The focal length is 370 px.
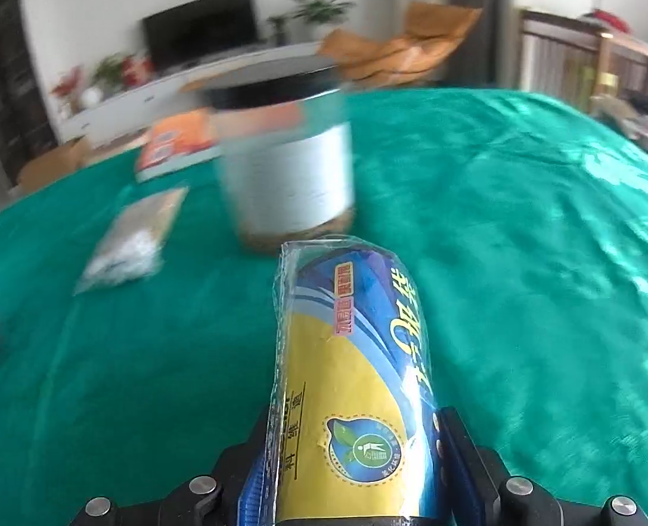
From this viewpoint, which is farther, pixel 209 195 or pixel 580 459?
pixel 209 195

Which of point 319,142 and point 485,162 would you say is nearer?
point 319,142

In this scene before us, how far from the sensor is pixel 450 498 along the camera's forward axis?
7.6 centimetres

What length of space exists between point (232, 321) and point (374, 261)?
0.12m

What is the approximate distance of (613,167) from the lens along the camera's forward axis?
0.33 meters

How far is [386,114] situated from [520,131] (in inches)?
7.04

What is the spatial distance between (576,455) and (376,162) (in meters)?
0.30

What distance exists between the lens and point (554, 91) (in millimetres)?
1778

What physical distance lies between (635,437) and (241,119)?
0.27 meters

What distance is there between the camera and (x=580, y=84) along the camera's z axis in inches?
59.43

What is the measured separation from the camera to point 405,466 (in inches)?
2.99

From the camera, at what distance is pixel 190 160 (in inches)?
16.53

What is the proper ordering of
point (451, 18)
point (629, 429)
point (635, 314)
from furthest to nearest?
1. point (451, 18)
2. point (635, 314)
3. point (629, 429)

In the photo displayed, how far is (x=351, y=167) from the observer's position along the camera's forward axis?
0.35 meters

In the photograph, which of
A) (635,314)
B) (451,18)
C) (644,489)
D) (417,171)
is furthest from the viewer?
(451,18)

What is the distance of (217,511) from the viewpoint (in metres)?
0.07

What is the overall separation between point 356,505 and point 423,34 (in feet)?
8.01

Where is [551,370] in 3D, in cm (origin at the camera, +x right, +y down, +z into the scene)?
(11.5, 5.1, 15.4)

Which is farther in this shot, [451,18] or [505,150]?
[451,18]

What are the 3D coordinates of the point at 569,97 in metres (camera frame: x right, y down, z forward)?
(1.401, -1.056, 1.660)

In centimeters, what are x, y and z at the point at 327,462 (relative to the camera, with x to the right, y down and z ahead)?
(0.0, 4.7, 7.7)

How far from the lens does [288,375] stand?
0.327ft

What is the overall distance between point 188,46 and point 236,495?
306.9 centimetres
